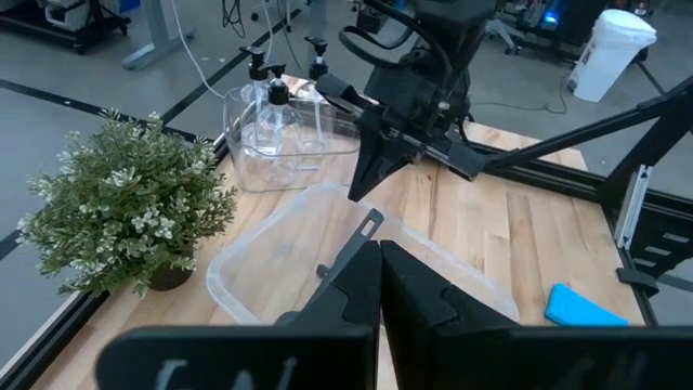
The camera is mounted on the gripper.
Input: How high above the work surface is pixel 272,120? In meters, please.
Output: 0.115 metres.
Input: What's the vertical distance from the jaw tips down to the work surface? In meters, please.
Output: 0.346 metres.
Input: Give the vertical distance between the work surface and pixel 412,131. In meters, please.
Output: 0.251 metres.
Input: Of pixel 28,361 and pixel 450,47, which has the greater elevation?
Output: Pixel 450,47.
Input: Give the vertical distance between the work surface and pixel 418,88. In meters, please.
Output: 0.307 metres.
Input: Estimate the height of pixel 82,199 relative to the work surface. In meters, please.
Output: 0.186 metres.
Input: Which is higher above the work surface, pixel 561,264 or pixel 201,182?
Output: Pixel 201,182.
